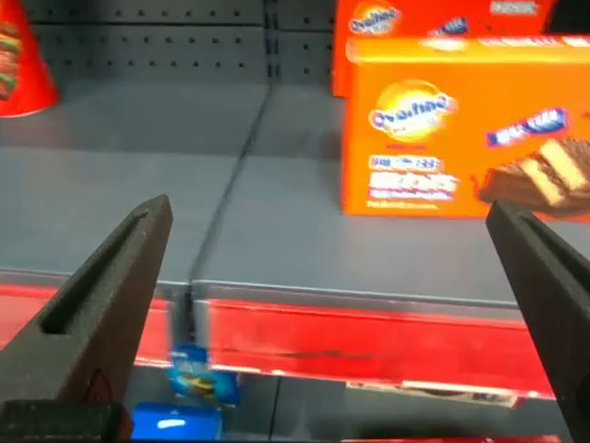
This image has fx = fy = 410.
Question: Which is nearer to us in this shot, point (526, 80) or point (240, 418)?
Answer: point (526, 80)

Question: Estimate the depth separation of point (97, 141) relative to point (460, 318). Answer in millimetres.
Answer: around 141 mm

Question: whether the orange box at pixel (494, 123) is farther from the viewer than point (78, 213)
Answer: no

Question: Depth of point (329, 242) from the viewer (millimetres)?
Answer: around 252 mm

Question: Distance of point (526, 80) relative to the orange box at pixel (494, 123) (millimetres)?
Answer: around 26 mm

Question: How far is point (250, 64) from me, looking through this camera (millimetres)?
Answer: around 457 mm

